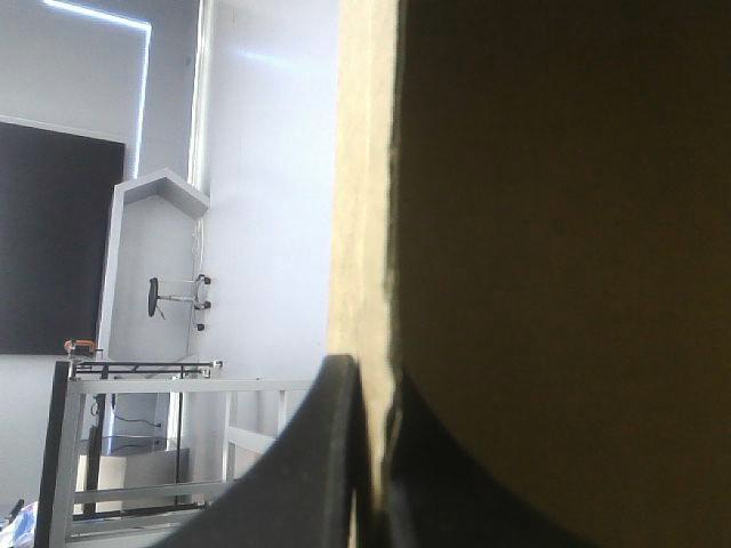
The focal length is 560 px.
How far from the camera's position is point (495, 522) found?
2.46 inches

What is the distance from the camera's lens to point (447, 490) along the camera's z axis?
0.229ft

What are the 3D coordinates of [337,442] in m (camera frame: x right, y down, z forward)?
(-0.003, 0.028, 0.082)

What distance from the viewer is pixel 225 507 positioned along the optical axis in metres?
0.066

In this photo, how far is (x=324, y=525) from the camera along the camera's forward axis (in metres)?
0.062

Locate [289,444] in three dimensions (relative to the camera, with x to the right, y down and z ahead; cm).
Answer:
(-1.0, 2.9, 8.2)

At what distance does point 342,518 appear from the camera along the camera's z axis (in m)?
0.065

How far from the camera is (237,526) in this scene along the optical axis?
0.062 metres

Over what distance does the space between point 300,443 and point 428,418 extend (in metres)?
0.021

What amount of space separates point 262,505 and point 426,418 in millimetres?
32

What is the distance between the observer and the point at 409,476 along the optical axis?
0.073 meters

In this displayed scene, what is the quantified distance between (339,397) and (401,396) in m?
0.010

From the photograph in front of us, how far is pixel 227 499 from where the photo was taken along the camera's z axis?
0.068m

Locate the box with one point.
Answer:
(548, 228)
